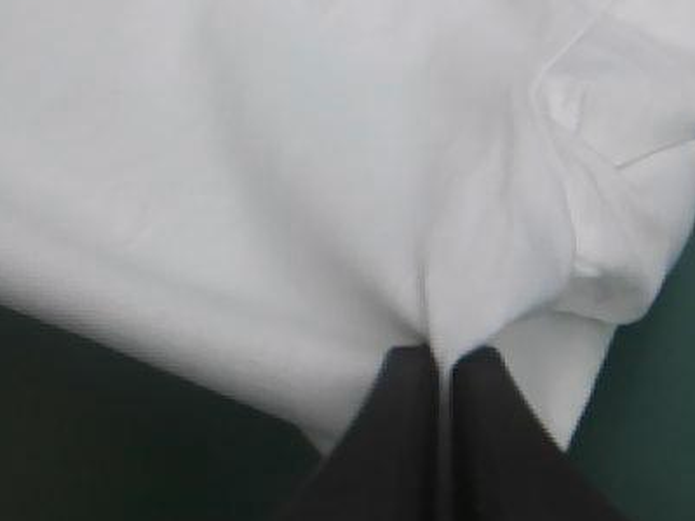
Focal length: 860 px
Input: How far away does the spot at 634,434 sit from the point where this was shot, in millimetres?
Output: I'd say 248 millimetres.
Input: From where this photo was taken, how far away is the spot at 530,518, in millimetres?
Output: It's roughly 78 millimetres from the lens.
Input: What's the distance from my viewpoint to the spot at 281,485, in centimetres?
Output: The spot at 281,485 sits about 26.3 centimetres away.
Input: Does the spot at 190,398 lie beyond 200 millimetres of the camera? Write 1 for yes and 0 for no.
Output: 1
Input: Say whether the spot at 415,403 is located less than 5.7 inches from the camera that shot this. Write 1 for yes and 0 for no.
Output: 1
